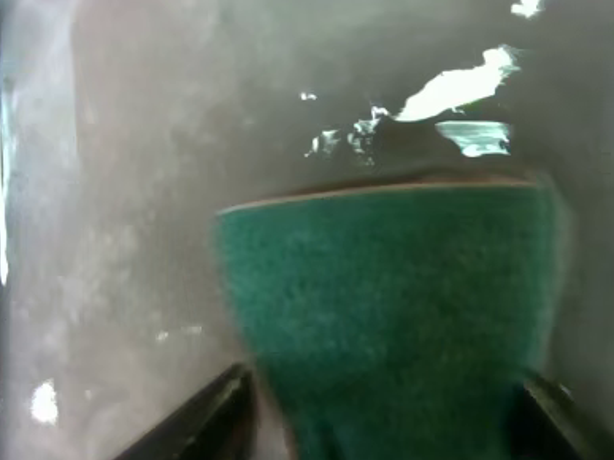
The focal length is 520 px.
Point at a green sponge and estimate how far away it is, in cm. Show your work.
Pixel: (389, 278)
Opposite edges: (245, 337), (543, 337)
Apparent size = 543 - 245 = 298 px
Actual size ~ 5.4 cm
Distance = focal length * actual size / apparent size = 520 * 5.4 / 298 = 9.4 cm
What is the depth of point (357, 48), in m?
0.107
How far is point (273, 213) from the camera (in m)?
0.092
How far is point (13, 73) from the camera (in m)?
0.110
